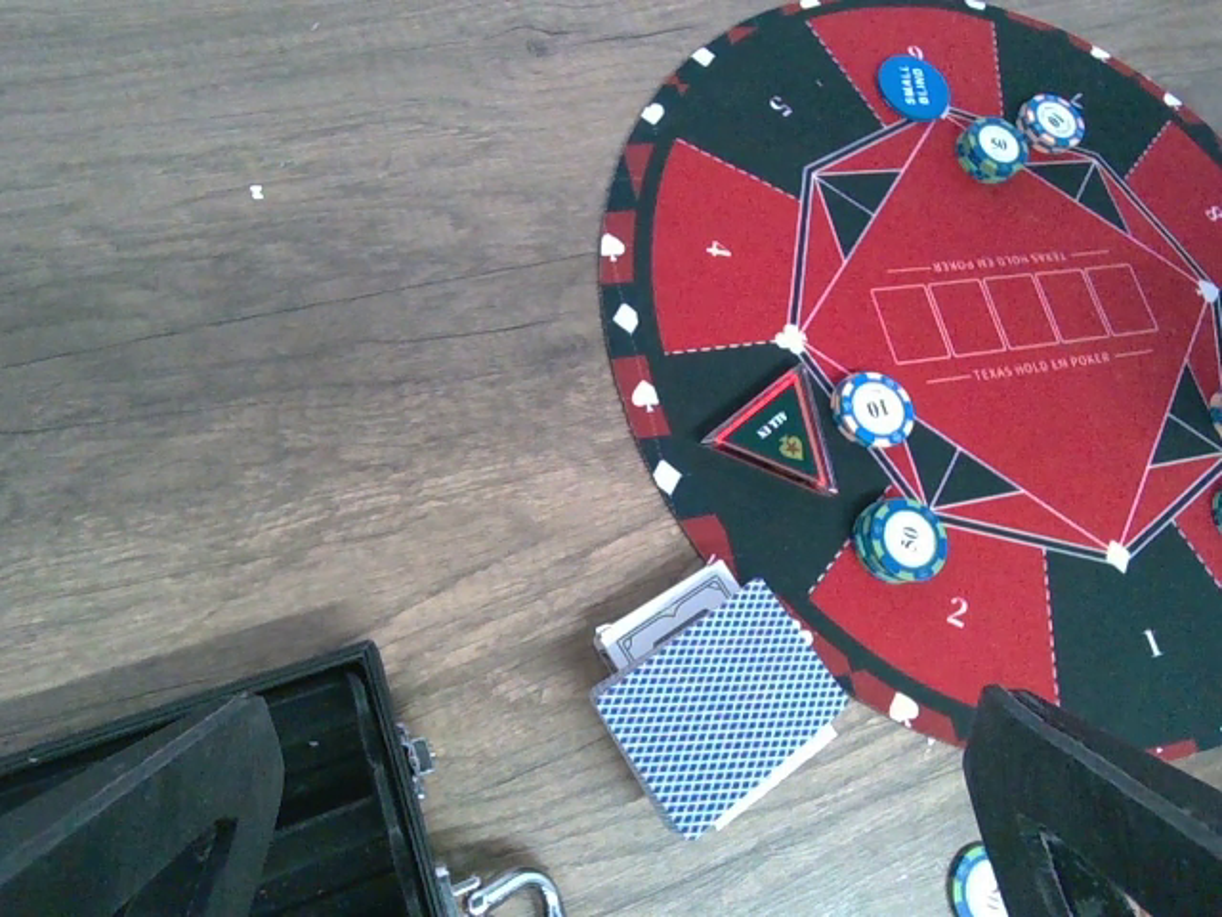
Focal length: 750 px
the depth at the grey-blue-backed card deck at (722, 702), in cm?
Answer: 29 cm
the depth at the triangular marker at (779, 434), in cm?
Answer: 37 cm
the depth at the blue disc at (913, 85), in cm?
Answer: 46 cm
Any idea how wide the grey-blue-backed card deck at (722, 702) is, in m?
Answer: 0.09 m
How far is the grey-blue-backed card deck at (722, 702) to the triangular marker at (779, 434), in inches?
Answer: 5 in
